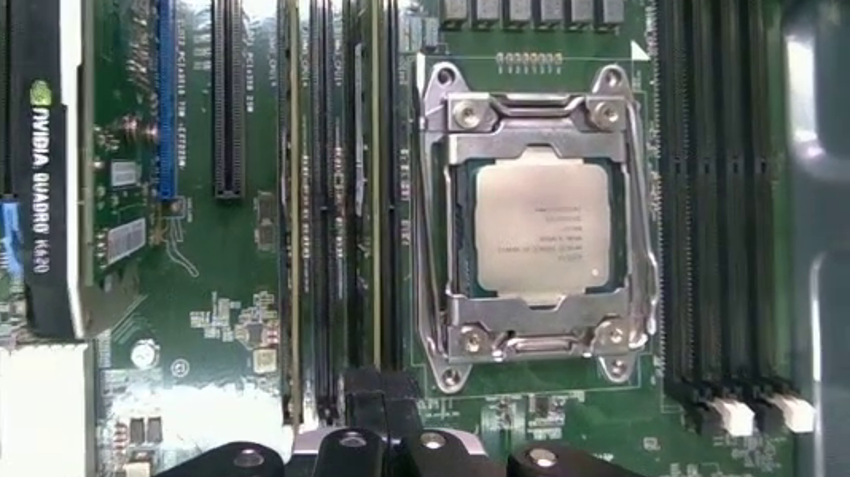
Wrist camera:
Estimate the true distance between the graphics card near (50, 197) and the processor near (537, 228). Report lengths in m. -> ~0.138 m
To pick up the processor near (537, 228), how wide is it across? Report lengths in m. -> ~0.044 m
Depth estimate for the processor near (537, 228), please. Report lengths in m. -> ~0.194 m
